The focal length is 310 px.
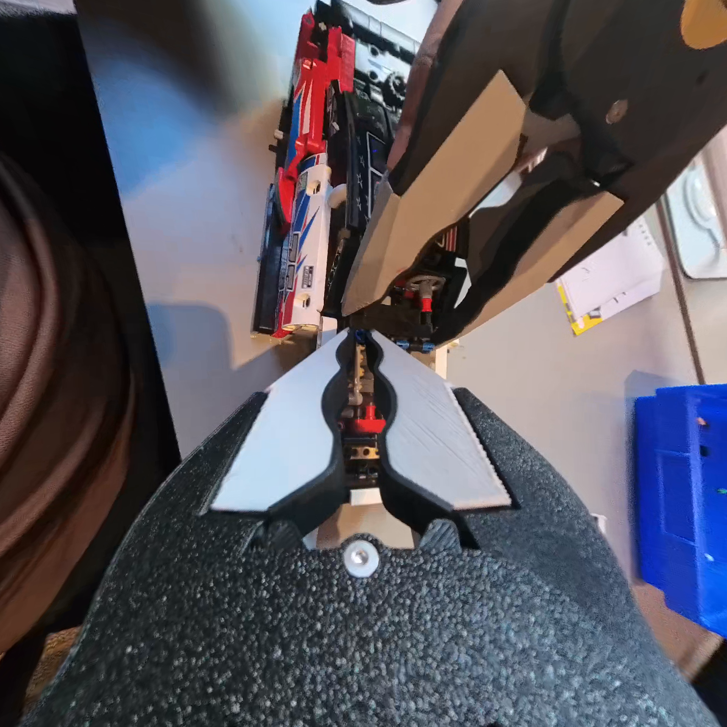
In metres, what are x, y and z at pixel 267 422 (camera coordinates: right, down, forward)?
(-0.027, 0.016, 0.084)

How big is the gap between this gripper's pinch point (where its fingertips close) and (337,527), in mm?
128

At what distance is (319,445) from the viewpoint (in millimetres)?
78

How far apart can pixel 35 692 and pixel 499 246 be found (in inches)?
43.01

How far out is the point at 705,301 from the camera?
0.430 metres

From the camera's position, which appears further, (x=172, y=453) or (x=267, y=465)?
(x=172, y=453)

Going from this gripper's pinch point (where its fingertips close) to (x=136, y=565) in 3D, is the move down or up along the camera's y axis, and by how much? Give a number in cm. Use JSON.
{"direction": "down", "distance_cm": 5.0}

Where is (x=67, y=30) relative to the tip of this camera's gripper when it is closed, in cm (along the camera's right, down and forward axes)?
(-22.4, -23.9, 7.9)

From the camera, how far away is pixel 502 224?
0.480 ft

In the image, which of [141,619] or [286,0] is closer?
[141,619]

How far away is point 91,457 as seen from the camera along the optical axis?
198mm

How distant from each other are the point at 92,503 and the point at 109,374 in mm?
91

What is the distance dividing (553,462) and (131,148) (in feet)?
1.264

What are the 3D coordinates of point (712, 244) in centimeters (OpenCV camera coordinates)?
(50.9, -17.3, 44.6)

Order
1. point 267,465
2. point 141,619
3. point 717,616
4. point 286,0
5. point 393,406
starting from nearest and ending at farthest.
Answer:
1. point 141,619
2. point 267,465
3. point 393,406
4. point 286,0
5. point 717,616

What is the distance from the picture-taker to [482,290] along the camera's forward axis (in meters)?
0.149

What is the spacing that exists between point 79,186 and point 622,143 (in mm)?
324

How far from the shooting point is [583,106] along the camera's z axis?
0.090 m

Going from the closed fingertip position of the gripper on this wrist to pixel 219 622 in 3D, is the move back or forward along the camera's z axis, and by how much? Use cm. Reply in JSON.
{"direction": "back", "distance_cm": 10.9}

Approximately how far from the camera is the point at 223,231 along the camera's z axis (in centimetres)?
18.7

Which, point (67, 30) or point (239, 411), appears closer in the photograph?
point (239, 411)

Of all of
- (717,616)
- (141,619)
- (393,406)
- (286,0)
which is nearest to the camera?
(141,619)

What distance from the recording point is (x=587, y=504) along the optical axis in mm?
291

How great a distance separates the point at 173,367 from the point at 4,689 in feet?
1.105

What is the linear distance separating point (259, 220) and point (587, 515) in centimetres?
21.4

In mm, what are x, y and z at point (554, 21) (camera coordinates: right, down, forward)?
(49, -87, 78)

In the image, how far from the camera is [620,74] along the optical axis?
0.085 m
